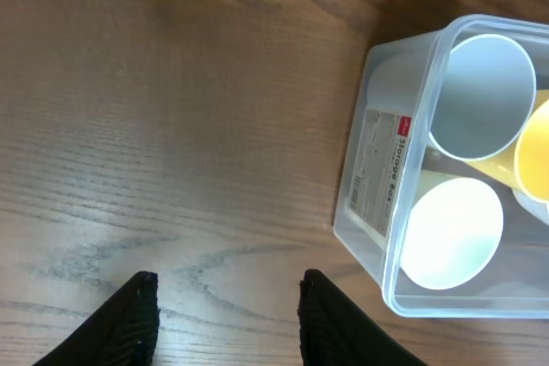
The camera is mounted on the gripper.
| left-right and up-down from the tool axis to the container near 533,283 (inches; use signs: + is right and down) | (12.6, 8.6) |
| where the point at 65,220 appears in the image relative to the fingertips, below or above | above |
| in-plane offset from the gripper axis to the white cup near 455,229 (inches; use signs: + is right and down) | (6.0, 3.2) |
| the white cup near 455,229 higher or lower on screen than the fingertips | higher |
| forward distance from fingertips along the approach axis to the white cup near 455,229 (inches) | 5.1 |
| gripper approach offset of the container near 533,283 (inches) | 8.7 |
